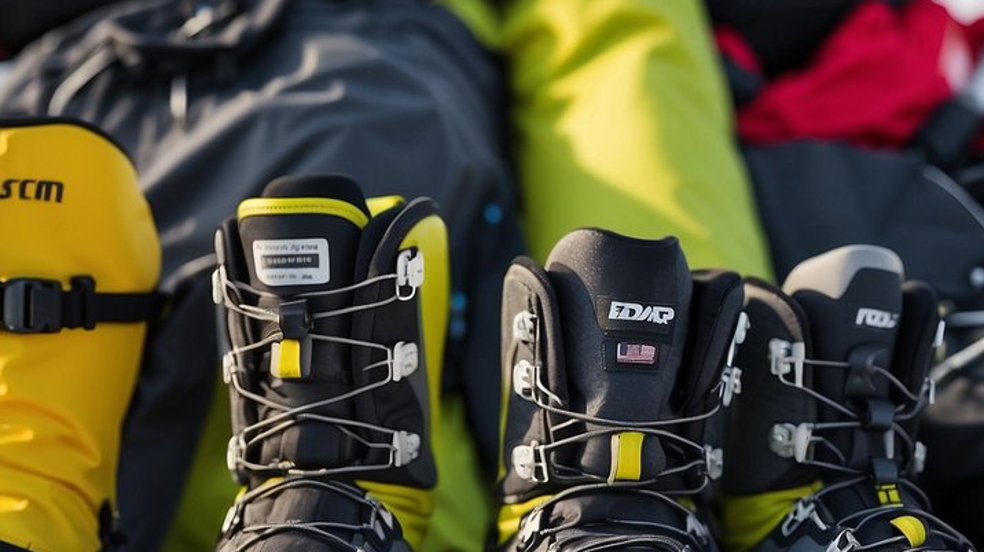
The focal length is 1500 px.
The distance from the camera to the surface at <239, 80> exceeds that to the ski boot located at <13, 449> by 21 centimetres.
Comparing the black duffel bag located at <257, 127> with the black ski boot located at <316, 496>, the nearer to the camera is the black ski boot.
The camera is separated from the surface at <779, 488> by 79 centimetres.
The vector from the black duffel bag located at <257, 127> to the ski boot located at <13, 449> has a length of 27 centimetres.
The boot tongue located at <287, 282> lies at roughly 78 centimetres from the camera.
